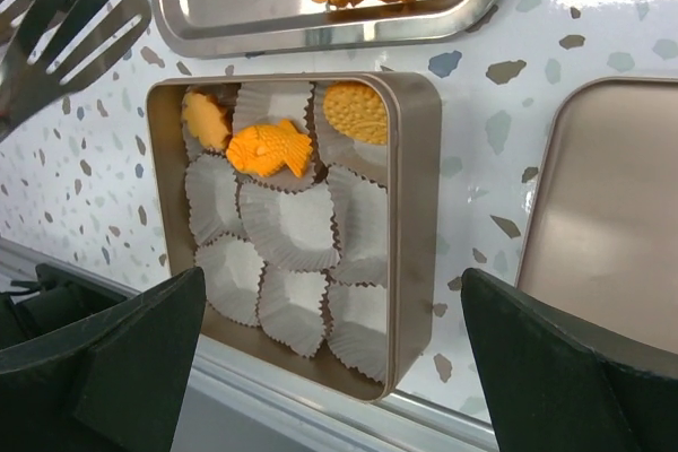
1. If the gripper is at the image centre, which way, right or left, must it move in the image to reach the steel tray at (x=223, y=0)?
left
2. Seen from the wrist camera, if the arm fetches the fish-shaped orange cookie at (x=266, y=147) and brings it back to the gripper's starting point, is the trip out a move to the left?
yes
